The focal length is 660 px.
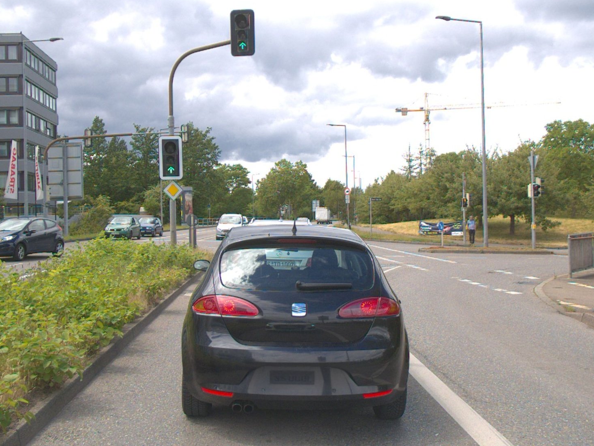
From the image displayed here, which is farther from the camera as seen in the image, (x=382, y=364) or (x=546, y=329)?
(x=546, y=329)

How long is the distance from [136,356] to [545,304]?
8117mm

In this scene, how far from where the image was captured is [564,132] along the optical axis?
64.6 metres

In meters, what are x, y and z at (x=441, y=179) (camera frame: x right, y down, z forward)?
(12.17, -3.49, 56.06)

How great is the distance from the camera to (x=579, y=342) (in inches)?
335

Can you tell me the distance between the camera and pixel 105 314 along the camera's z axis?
6.46 meters

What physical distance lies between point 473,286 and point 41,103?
71.8 m

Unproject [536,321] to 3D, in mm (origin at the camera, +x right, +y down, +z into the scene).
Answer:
(3676, 1444, 10271)

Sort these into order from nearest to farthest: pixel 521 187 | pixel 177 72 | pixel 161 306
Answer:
pixel 161 306 → pixel 177 72 → pixel 521 187

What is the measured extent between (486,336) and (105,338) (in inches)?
203

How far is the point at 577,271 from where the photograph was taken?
1817cm

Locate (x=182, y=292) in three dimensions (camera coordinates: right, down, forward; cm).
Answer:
(-228, 132, 1304)

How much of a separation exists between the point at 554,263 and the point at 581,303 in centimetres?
1120

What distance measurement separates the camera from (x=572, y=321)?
10.2 meters

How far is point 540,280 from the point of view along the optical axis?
1694cm

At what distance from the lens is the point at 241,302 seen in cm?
460

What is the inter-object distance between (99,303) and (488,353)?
14.7ft

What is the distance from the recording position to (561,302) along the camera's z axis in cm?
1228

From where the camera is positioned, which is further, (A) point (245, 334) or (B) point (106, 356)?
(B) point (106, 356)

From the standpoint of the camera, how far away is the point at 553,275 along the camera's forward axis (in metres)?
17.7

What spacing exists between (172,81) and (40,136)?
210 ft

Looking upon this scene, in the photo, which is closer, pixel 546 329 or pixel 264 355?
pixel 264 355

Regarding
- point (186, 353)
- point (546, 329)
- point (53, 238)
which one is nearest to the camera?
point (186, 353)
